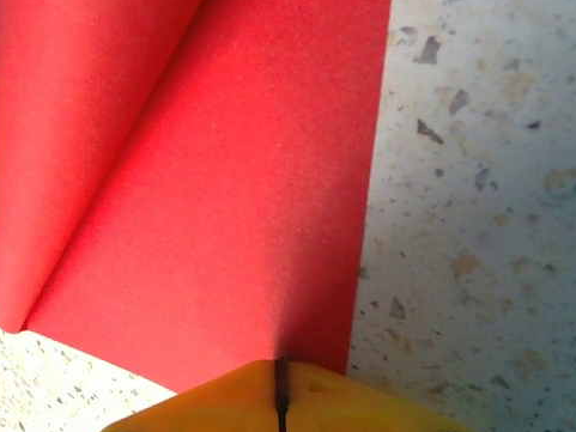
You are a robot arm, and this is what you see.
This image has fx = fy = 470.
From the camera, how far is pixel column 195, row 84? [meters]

0.075 meters

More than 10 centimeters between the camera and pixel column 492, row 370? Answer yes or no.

no

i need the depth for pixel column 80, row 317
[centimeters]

12.4 centimeters

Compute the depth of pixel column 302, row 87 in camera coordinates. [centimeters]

6.7 centimeters

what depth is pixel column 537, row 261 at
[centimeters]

6.1 centimeters

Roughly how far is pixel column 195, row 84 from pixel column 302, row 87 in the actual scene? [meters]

0.019 meters

